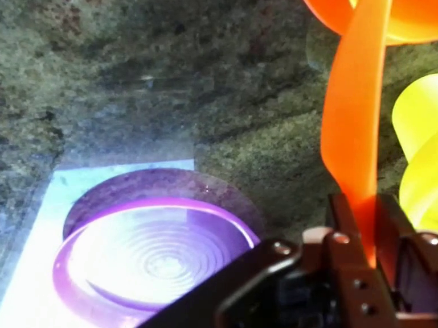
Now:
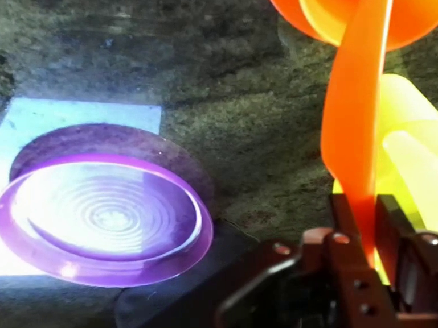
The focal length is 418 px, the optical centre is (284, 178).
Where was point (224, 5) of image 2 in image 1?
[259, 29]
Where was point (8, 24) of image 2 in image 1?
[53, 79]
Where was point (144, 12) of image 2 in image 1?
[182, 48]
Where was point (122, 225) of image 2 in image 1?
[177, 271]
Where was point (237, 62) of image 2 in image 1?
[277, 85]
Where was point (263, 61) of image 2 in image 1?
[303, 80]
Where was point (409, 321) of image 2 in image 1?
on the gripper
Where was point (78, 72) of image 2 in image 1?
[123, 118]
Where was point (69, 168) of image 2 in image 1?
[120, 218]
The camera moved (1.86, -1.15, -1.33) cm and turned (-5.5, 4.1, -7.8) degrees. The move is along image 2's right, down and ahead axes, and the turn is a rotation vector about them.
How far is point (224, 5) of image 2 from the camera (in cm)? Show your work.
Same point in image 1: (259, 29)
Lens distortion: small
Corrected for the turn = (259, 29) rotated by (5.5, -4.1, 7.8) degrees = (252, -23)
Parallax in x = 252 - 224 = 28 px
Pixels from centre = 252 - 284 = -32 px
Depth = (focal length * move right - pixels from centre * move ahead) / parallax = (418 * 1.86 - (-32) * (-1.33)) / 28 = (777.48 - 42.56) / 28 = 734.92 / 28 = 26.2 cm
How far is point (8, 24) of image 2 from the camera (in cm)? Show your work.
Same point in image 1: (53, 79)
Lens distortion: small
Corrected for the turn = (53, 79) rotated by (5.5, -4.1, 7.8) degrees = (24, -5)
Parallax in y = -5 - 24 = -29 px
Pixels from centre = -5 - 178 = -183 px
Depth = (focal length * move down - pixels from centre * move ahead) / parallax = (418 * (-1.15) - (-183) * (-1.33)) / (-29) = (-480.7 - 243.39) / (-29) = -724.09 / (-29) = 25.0 cm
